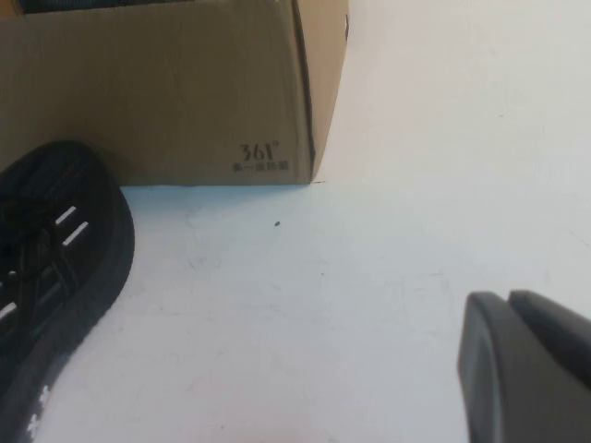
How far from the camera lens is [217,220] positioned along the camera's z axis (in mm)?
356

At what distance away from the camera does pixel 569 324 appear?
0.327 ft

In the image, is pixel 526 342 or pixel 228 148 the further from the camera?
pixel 228 148

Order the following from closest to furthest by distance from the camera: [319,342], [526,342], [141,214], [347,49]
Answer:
[526,342], [319,342], [141,214], [347,49]

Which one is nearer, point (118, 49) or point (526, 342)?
point (526, 342)

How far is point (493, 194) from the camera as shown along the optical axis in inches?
13.60

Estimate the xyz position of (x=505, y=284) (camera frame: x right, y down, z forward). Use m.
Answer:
(0.114, 0.030, 0.293)

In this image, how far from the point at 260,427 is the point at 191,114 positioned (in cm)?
20.6

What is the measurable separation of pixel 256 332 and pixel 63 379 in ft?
0.320

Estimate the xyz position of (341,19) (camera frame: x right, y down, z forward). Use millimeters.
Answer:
(47, -181, 486)

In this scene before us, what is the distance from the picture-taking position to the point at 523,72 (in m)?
0.453

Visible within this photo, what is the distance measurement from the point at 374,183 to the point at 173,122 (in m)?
0.139

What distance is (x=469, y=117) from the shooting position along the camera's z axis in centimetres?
41.3

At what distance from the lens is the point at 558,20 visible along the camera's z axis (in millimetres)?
519

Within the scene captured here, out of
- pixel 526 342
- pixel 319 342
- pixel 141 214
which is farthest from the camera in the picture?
pixel 141 214

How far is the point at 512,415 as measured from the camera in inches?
2.83

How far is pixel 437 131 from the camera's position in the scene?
40.4 cm

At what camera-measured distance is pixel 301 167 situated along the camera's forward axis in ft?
1.240

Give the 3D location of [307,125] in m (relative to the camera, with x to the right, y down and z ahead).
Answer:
(0.013, -0.067, 0.359)

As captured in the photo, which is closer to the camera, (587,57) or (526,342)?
(526,342)

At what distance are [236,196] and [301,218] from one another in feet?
0.174

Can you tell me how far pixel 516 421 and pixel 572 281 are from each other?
250mm

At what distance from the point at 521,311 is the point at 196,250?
0.248 metres
